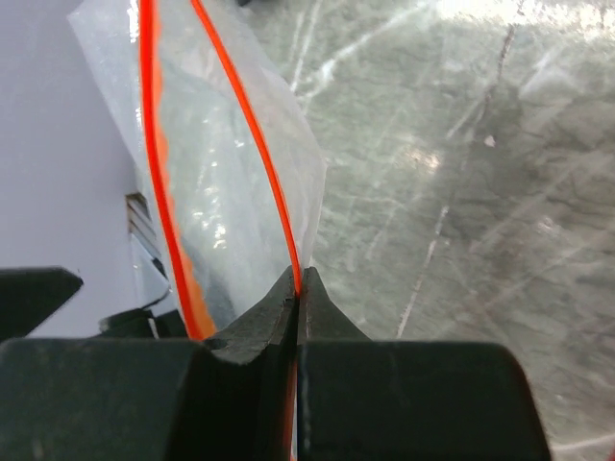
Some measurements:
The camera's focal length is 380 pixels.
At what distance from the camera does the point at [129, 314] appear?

42.3 cm

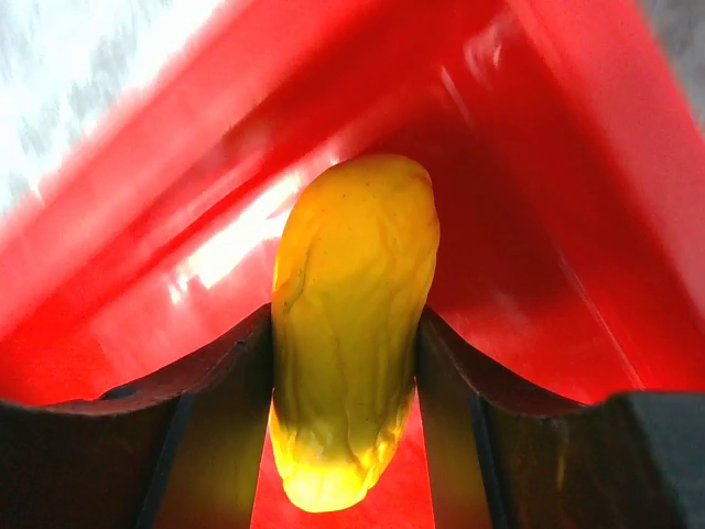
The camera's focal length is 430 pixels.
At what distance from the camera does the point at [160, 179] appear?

14.4 cm

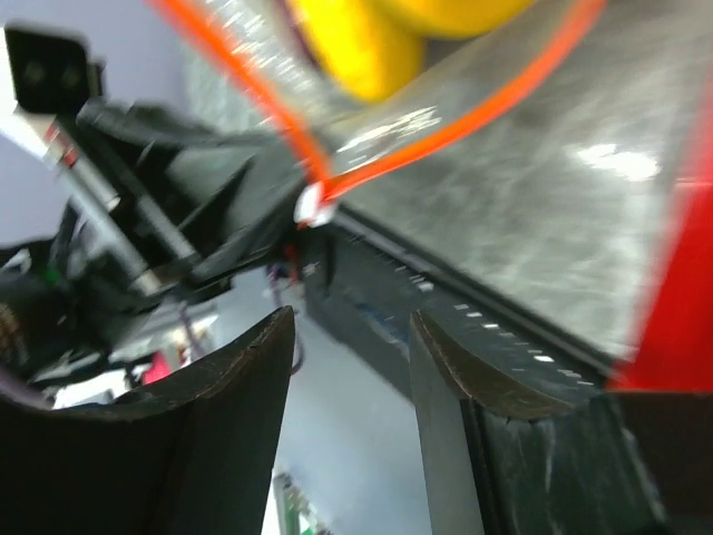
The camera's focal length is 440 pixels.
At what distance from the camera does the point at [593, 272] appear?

21.9 cm

